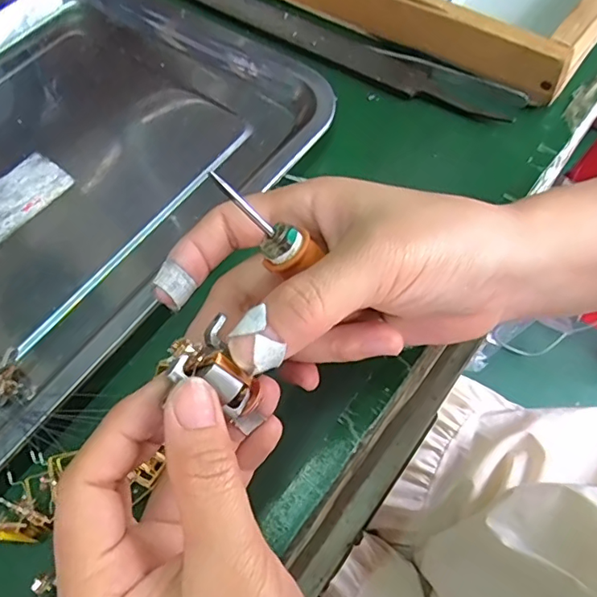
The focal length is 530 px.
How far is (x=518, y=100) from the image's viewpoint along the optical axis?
33.5cm

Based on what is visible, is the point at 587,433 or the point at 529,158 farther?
the point at 587,433

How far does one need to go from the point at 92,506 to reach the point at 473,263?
0.448 ft

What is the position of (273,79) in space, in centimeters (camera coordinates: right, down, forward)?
(-1.6, -14.1, 33.6)

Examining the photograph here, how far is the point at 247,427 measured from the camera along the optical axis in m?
0.184

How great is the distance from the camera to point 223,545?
0.479 ft

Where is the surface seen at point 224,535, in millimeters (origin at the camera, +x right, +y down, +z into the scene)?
(-21, 65, 147)

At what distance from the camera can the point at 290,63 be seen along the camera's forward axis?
335mm

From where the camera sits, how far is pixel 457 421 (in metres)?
0.435

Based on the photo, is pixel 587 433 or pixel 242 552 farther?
pixel 587 433

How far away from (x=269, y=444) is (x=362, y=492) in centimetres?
10.4

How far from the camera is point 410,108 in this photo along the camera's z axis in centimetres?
33.8

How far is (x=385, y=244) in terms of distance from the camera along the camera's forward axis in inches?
6.45

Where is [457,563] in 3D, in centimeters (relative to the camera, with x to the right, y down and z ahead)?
(10.6, 17.7, 36.6)

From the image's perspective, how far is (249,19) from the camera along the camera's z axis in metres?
0.376

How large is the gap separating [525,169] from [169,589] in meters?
0.289

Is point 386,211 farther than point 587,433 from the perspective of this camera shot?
No

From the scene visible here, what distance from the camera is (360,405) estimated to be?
0.247 meters

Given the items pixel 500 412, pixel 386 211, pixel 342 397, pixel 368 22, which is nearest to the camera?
pixel 386 211

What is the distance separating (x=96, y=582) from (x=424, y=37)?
0.347m

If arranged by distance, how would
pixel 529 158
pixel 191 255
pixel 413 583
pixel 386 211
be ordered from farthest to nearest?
pixel 413 583
pixel 529 158
pixel 191 255
pixel 386 211

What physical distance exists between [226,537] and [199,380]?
0.044 m

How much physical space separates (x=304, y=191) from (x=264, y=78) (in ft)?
0.593
